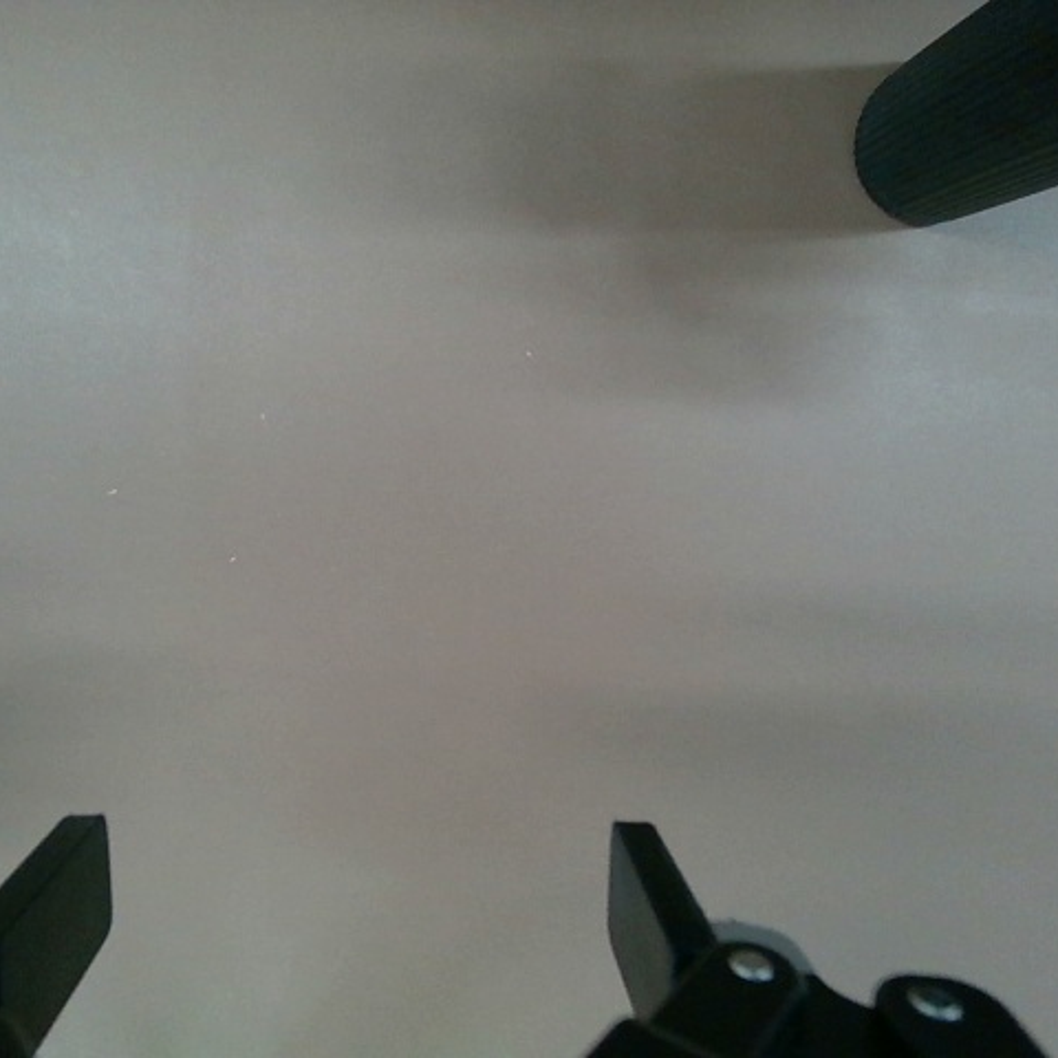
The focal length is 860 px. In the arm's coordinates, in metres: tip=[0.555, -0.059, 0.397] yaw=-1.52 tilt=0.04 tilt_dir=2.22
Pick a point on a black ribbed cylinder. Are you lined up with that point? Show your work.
Black ribbed cylinder: pixel (997, 113)
Going straight down, the gripper lands at: (422, 539)
Error right in the image ≈ 0.259 m
Error up in the image ≈ 0.210 m
Image right, in the arm's axes = (cos(yaw), sin(yaw)) = (cos(-1.52), sin(-1.52)) = (0.051, -0.999)
Image up, in the arm's axes = (-sin(yaw), cos(yaw)) = (0.999, 0.051)
Move = error right × image right + error up × image up = 0.259 × (0.051, -0.999) + 0.210 × (0.999, 0.051) = (0.223, -0.248) m
Target = tip + move = (0.555, -0.059) + (0.223, -0.248) = (0.778, -0.307) m
Distance to move = √(0.223² + (-0.248)²) = 0.334 m
Lined up (within 0.02 m)? 0.334 ≥ 0.02, so no
